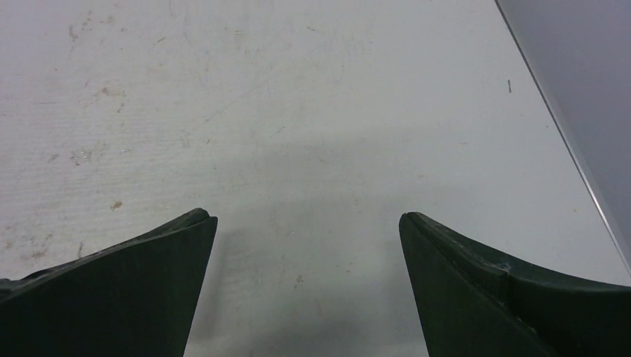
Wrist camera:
[request] Not the pixel distance, the real one: how far is point 231,84 from point 107,27? (Unit: centimeters)
[reply] Looks like 9.2 cm.
[request] Point 386,246 is how far from point 110,326? (Unit: centimeters)
[reply] The distance is about 14.8 cm.
[request] Is point 86,295 at a shallower depth than point 421,293?
[reply] Yes.
[request] Distance of point 421,293 relative to point 176,158? (Unit: centimeters)
[reply] Approximately 14.9 cm.
[request] Distance of point 107,27 from the lens? (Unit: centimeters)
[reply] 21.3 cm.
[request] Point 110,326 is how far from the camera? (Unit: centimeters)
[reply] It's roughly 7.4 cm from the lens.
